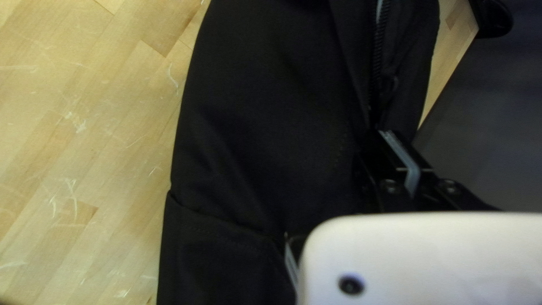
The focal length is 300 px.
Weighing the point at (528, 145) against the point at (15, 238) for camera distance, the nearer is the point at (15, 238).
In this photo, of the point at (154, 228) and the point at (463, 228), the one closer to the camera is the point at (463, 228).
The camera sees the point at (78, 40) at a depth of 0.265 metres.
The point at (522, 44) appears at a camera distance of 0.633 metres.
